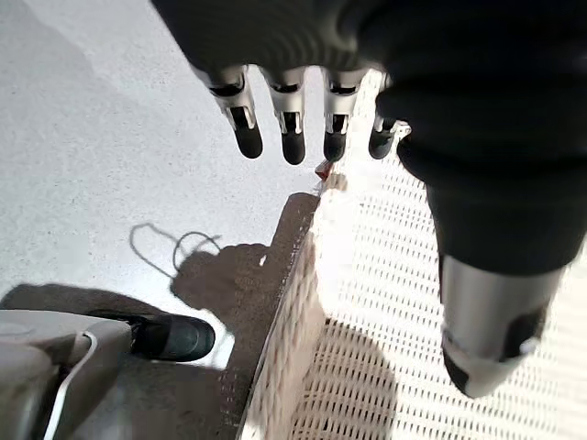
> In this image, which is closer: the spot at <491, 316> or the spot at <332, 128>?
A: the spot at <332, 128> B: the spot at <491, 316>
B
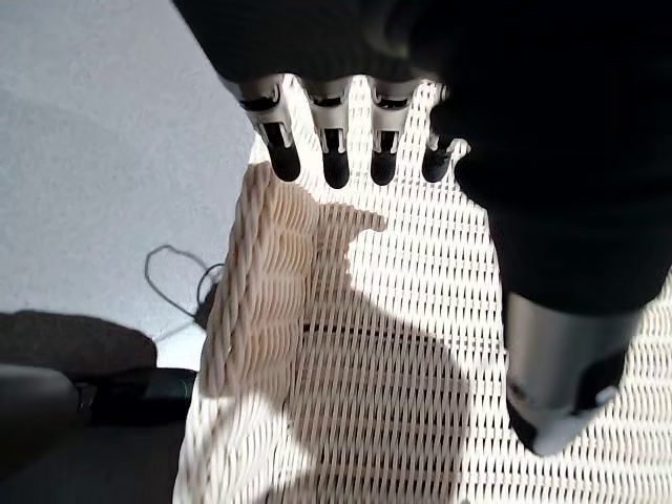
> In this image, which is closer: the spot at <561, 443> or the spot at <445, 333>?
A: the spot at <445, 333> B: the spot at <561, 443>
B
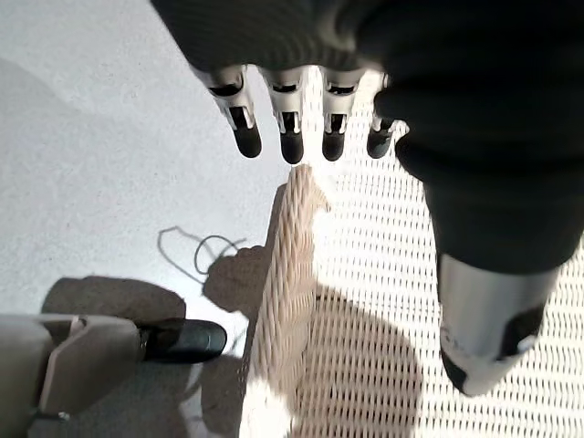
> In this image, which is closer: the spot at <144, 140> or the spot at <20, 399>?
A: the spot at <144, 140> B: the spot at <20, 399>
B
